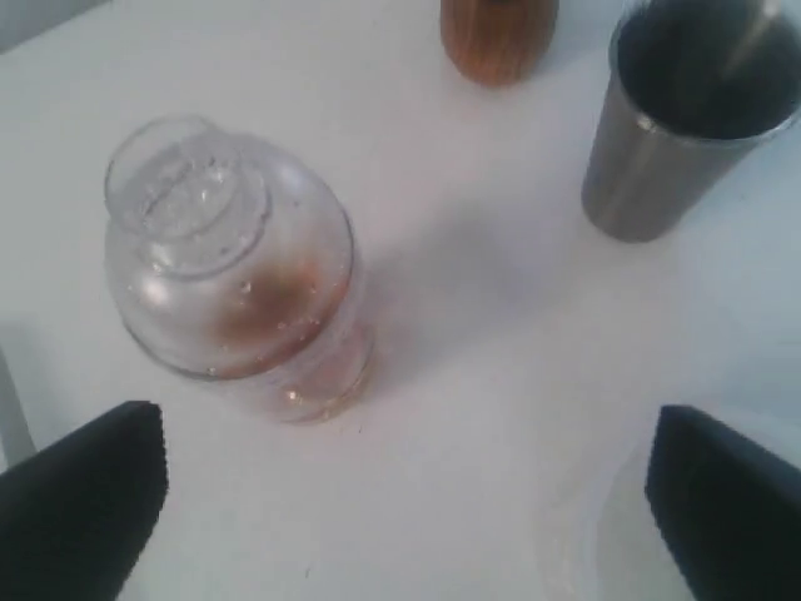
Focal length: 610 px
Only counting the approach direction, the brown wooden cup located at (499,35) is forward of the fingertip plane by 30 centimetres.
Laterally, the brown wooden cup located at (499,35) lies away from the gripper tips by 6 centimetres right.
